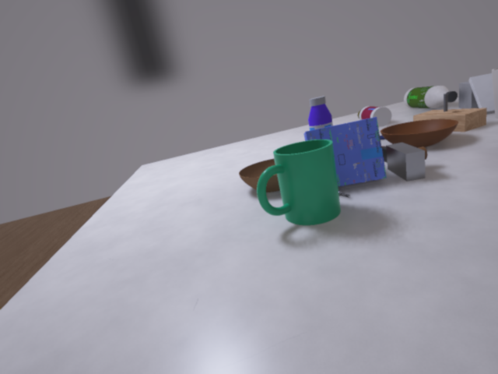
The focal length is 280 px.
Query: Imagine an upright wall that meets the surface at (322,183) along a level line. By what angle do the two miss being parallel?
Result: 0 degrees.
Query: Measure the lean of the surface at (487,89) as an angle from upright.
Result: 48 degrees.
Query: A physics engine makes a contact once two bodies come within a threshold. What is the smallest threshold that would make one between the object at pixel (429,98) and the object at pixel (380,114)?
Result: 16 cm.
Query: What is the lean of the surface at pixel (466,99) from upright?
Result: 0 degrees.
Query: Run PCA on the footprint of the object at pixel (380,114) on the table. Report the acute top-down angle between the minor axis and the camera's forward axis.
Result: 89 degrees.
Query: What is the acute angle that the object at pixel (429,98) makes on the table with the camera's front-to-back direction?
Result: 1 degree.
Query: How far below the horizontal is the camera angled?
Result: 17 degrees.
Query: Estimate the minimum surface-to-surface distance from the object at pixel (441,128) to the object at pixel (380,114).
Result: 19 cm.
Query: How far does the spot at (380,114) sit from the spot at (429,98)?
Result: 21 cm.
